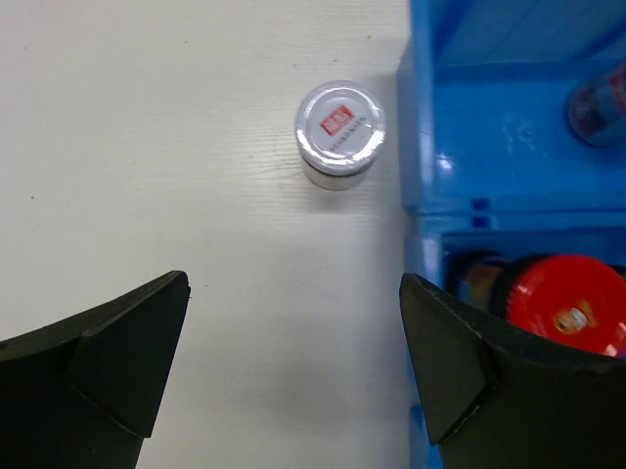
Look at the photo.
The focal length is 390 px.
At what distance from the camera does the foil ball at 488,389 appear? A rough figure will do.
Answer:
foil ball not visible
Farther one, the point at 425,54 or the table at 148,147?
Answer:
the table at 148,147
